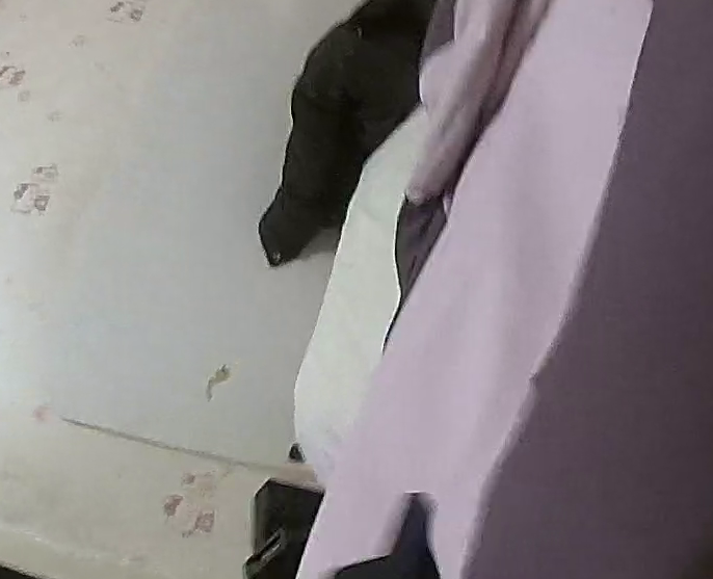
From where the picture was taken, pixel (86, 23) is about 59.6 inches away.
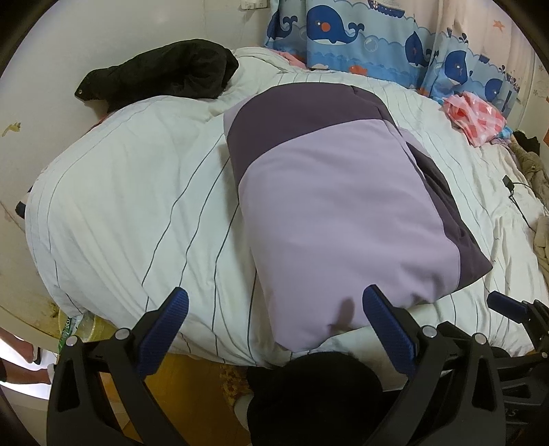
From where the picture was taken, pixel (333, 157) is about 7.8 inches away.
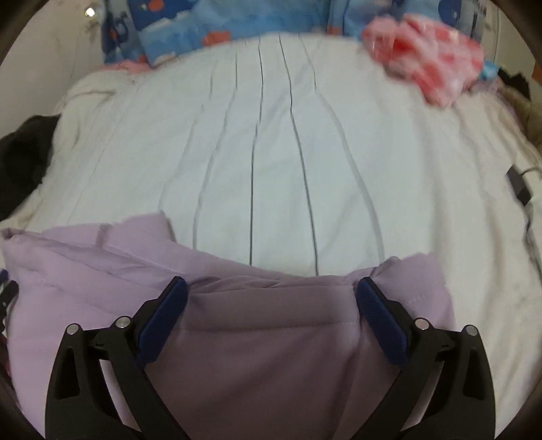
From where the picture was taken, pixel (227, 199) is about 8.9 inches away.
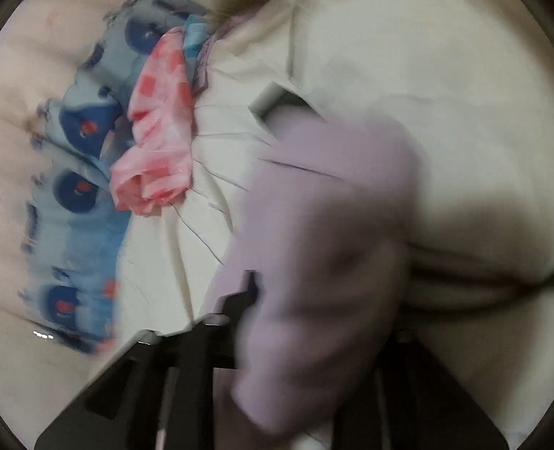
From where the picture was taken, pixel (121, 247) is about 27.9 inches away.
